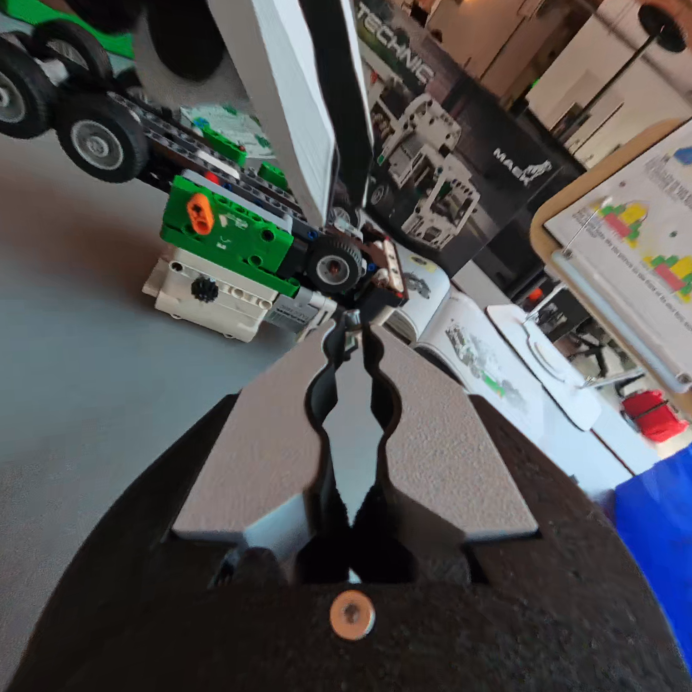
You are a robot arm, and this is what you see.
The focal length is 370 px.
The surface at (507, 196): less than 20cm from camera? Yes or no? No.
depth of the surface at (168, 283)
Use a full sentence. Measured from the camera, the surface at (168, 283) is 20.1cm away.
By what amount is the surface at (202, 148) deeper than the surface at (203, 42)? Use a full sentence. Along the optical axis, the surface at (202, 148) is offset behind the surface at (203, 42) by 8.2cm.
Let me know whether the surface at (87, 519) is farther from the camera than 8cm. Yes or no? Yes.
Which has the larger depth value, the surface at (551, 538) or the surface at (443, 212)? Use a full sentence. Between the surface at (551, 538) and the surface at (443, 212), the greater distance from the camera belongs to the surface at (443, 212).
